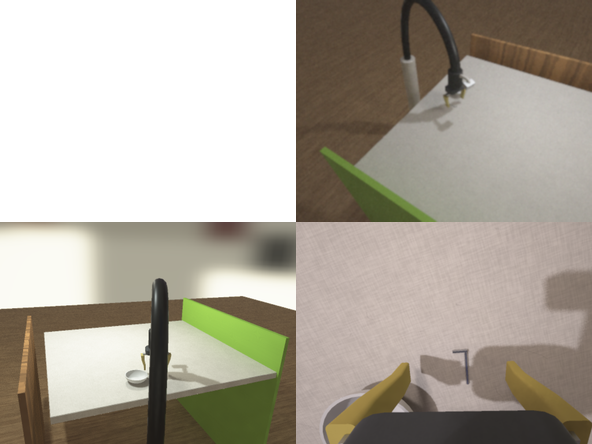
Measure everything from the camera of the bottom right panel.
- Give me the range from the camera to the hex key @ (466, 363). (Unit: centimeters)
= 17.2
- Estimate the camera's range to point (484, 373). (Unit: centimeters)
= 17.7
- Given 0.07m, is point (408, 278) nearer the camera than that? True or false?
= false
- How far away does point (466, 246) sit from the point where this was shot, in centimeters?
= 14.6
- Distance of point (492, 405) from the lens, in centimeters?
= 18.7
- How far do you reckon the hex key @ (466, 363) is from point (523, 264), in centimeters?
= 10.9
